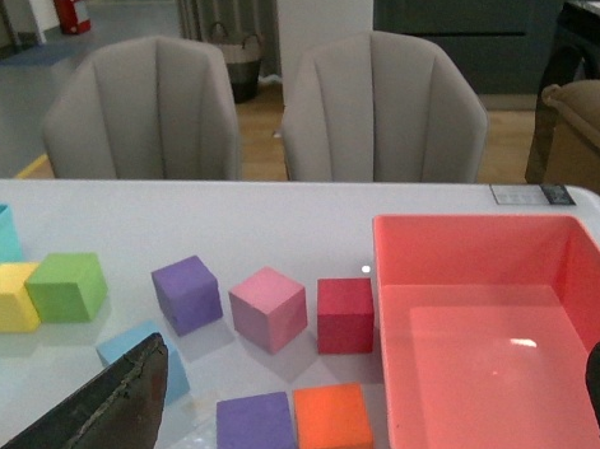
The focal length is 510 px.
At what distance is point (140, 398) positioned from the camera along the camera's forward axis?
0.087 m

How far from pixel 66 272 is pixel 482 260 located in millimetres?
499

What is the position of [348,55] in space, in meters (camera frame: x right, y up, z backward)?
(0.100, 0.347, -1.046)

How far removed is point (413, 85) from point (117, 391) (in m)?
1.055

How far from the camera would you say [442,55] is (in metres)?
1.042

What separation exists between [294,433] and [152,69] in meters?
0.992

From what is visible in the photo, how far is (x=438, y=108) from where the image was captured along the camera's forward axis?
1.044 m

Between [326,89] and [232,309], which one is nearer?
[232,309]

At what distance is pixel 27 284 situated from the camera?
59.5 cm

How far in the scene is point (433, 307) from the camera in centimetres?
61.2

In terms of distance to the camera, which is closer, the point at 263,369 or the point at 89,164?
the point at 263,369

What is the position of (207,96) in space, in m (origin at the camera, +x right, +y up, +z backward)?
(-0.199, 0.277, -1.119)

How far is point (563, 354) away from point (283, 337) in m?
0.310

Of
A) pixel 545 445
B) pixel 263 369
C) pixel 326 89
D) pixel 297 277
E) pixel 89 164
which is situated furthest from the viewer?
pixel 89 164

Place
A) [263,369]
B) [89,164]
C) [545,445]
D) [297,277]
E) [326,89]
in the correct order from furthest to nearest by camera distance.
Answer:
[89,164] > [326,89] > [297,277] > [263,369] > [545,445]

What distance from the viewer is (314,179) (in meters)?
1.060

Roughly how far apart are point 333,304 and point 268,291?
7.5cm

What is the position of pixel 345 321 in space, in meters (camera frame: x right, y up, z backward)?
(0.049, -0.102, -0.530)

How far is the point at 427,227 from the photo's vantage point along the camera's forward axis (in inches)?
23.82

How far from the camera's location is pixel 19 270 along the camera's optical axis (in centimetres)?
62.1

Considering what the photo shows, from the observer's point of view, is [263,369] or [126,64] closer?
[263,369]

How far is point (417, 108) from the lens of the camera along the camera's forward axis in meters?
1.065

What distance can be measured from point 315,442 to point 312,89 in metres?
0.780
